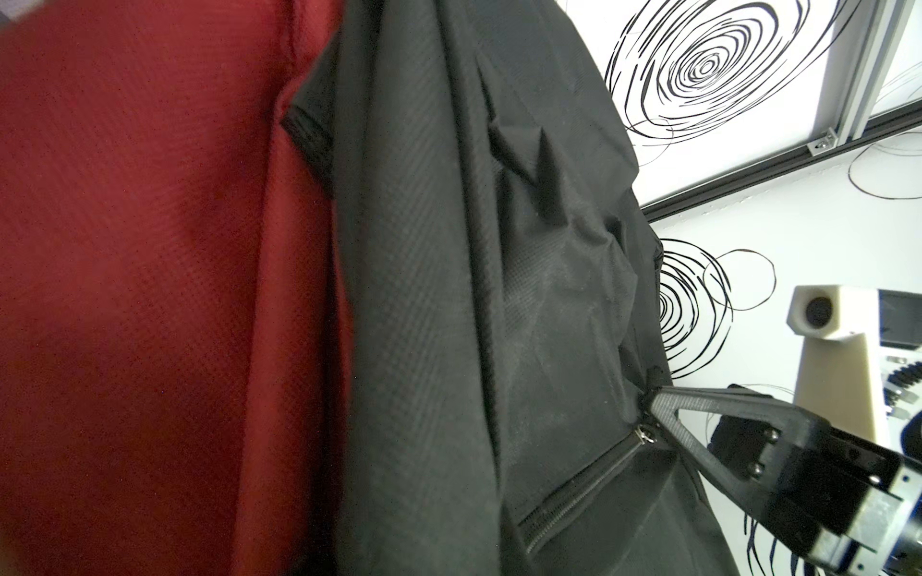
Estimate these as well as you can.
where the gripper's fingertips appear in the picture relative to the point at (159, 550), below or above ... Above
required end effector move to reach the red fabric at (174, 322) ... Left 5.6 centimetres / up 5.4 centimetres / back 0.8 centimetres
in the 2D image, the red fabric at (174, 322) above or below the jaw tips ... Above
